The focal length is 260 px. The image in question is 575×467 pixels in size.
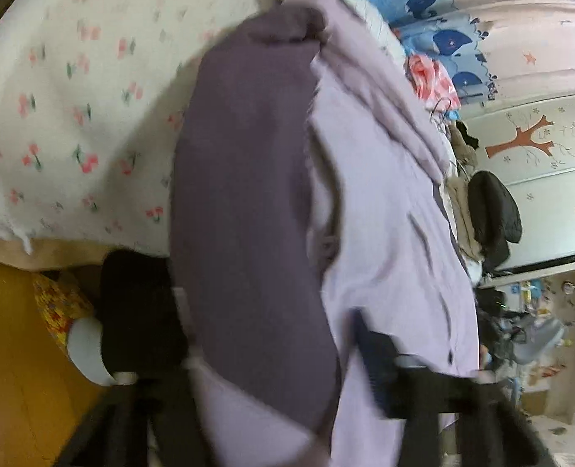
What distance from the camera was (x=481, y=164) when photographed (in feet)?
4.79

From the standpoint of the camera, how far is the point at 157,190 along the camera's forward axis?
0.14 metres

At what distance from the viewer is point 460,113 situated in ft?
4.91

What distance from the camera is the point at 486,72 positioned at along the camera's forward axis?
0.99 m

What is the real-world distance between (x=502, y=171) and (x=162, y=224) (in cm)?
205.4

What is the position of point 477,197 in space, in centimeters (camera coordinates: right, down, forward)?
(63.7, -13.5, 68.9)

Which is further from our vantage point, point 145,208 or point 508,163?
point 508,163

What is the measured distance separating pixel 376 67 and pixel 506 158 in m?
1.85

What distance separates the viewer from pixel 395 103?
30.7 cm

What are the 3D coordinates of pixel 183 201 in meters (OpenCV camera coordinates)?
(-0.038, -0.012, 0.088)

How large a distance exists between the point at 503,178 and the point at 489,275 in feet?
2.33

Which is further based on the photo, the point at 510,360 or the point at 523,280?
the point at 523,280

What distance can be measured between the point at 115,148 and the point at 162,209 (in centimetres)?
5.1

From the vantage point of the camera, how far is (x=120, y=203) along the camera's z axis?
0.13m

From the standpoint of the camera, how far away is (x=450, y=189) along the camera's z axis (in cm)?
78.1

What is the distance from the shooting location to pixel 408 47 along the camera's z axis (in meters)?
0.89

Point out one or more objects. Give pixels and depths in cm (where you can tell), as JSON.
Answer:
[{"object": "bed", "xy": [74, 110]}, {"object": "two-tone purple garment", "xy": [286, 231]}, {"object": "yellow wooden floor", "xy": [8, 347]}, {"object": "black garment", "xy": [495, 218], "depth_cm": 63.1}]

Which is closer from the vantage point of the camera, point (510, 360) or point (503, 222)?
point (503, 222)
